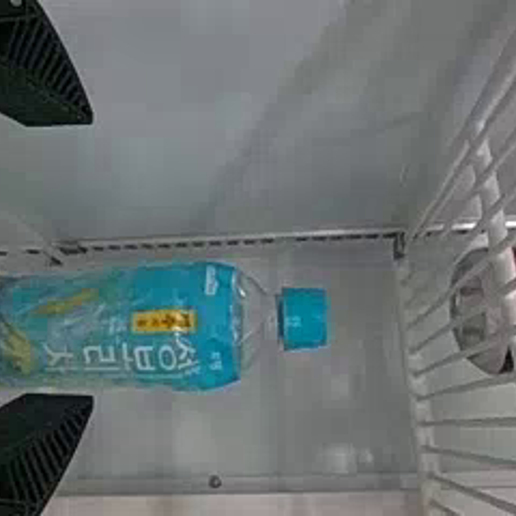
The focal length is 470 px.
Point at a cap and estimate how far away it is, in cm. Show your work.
Pixel: (304, 302)
Endpoints: (304, 289), (304, 347)
Span in pixels = 347 - 289 = 58 px
Physical span: about 2.9 cm
Distance = focal length * physical span / span in pixels = 470 * 2.9 / 58 = 23.5 cm
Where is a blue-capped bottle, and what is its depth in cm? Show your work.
Pixel: (170, 327)
Endpoints: (113, 269), (113, 383)
Span in pixels = 383 - 269 = 114 px
Physical span: about 5.5 cm
Distance = focal length * physical span / span in pixels = 470 * 5.5 / 114 = 22.7 cm
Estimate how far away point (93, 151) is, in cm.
25.7
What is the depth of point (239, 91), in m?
0.214
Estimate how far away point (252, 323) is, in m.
0.228
